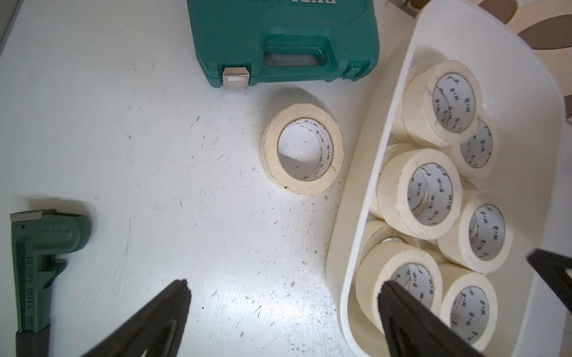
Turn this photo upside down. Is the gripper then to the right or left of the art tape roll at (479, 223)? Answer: right
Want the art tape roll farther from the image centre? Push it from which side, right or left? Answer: left
